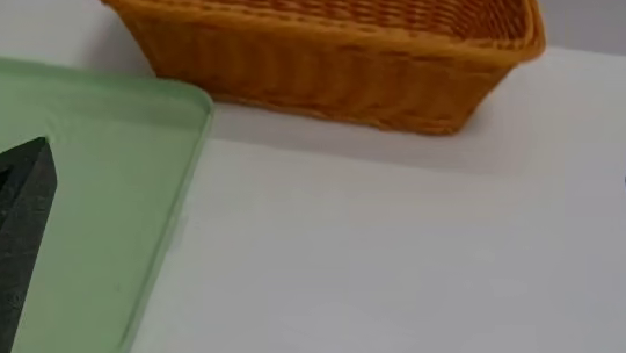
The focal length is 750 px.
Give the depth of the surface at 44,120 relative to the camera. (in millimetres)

Around 496 mm

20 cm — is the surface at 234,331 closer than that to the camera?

No

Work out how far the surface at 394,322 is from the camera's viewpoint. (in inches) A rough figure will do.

Around 16 in

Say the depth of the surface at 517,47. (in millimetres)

Around 465 mm

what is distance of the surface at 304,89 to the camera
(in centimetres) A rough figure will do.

Around 52 cm

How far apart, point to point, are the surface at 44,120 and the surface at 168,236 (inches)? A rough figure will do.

Around 6 in

